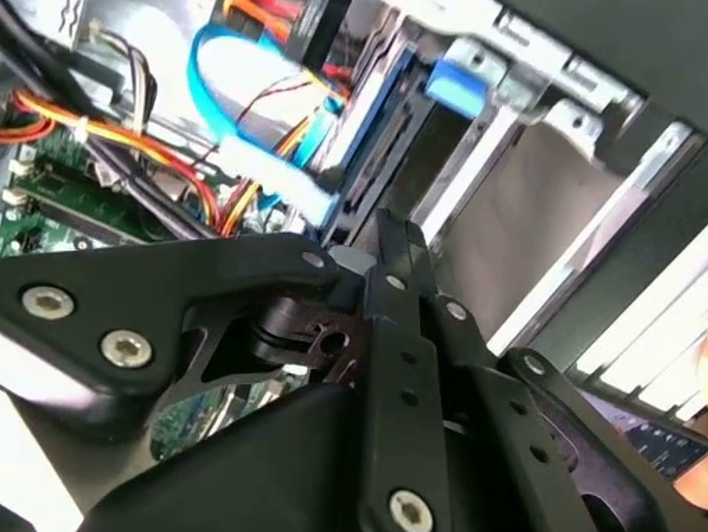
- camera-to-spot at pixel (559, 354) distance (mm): 184
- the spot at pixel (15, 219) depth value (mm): 335
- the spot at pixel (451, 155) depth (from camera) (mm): 173
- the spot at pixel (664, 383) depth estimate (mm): 418
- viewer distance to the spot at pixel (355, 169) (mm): 179
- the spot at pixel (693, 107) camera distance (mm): 144
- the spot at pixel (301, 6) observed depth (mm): 128
